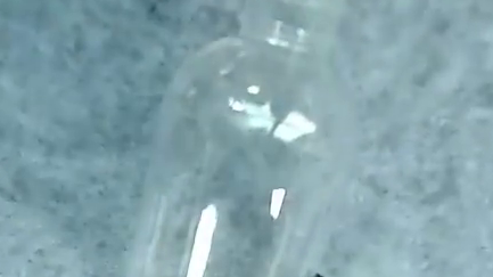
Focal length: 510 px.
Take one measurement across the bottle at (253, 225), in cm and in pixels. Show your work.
Actual size ≈ 4.6 cm
Endpoints: (146, 203), (325, 240)
Size in pixels = √((325 - 146)² + (240 - 203)²) = 183 px
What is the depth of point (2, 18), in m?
0.112
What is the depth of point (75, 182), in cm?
12.7
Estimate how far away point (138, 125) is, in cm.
12.1
